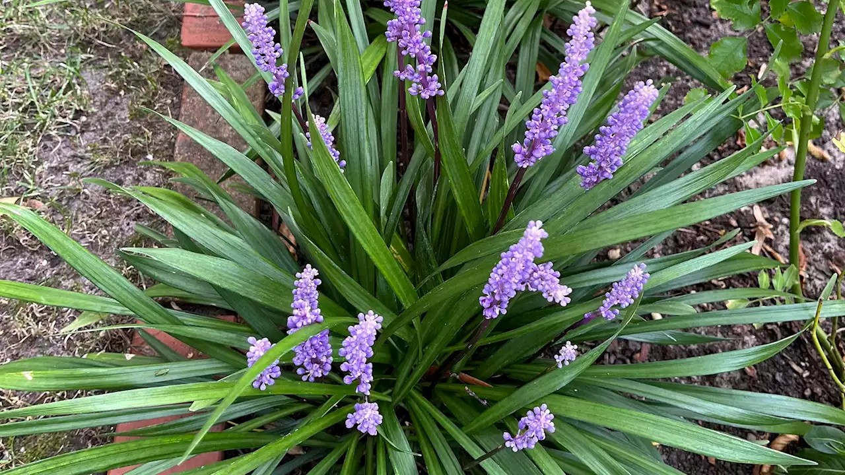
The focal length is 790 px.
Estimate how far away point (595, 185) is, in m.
0.651
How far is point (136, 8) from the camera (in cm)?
114.5
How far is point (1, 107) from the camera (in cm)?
109.2
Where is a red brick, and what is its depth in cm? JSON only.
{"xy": [216, 123], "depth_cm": 103.8}
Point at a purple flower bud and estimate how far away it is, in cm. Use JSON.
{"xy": [307, 316], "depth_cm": 56.6}
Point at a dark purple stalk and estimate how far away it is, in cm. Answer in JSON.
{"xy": [405, 149], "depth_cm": 85.1}
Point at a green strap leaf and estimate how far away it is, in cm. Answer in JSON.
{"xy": [361, 221], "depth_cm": 63.9}
